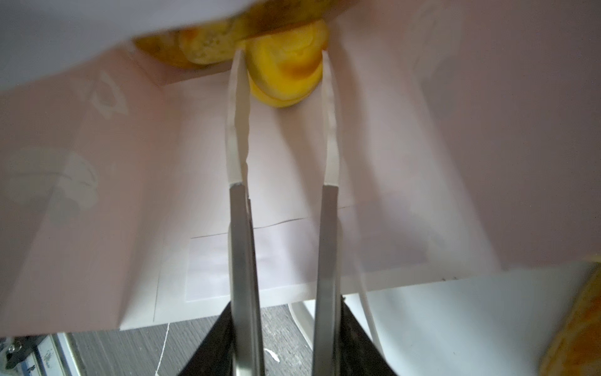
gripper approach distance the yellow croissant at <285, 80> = 91 millimeters
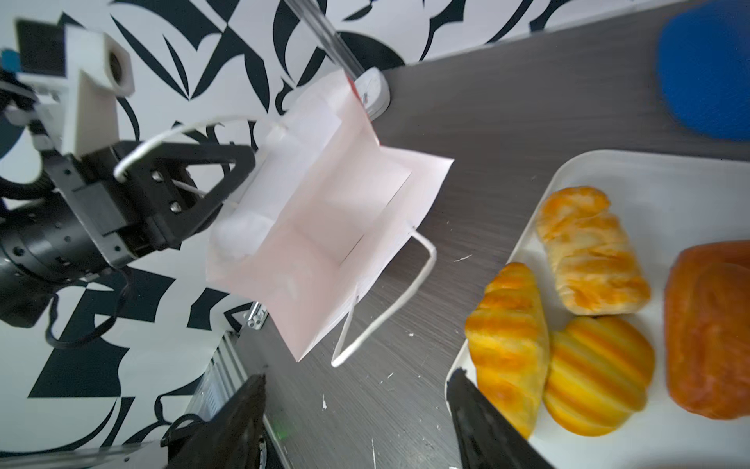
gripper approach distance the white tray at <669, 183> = 167 millimeters
